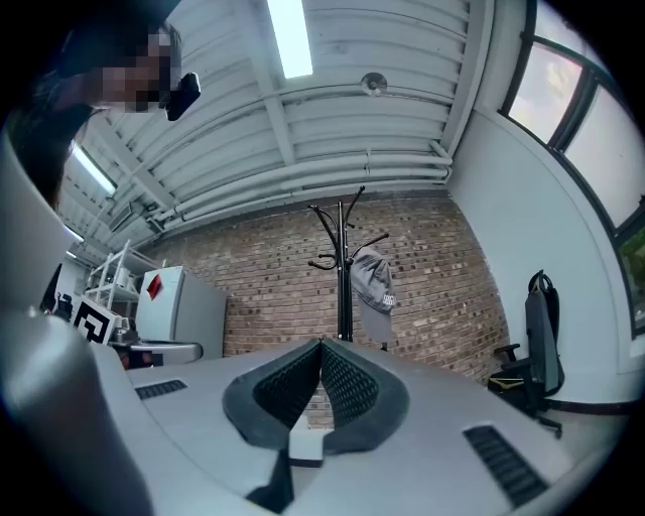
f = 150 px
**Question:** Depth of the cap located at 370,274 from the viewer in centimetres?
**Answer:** 43.2 centimeters

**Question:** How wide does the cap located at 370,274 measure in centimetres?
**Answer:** 10.7 centimeters

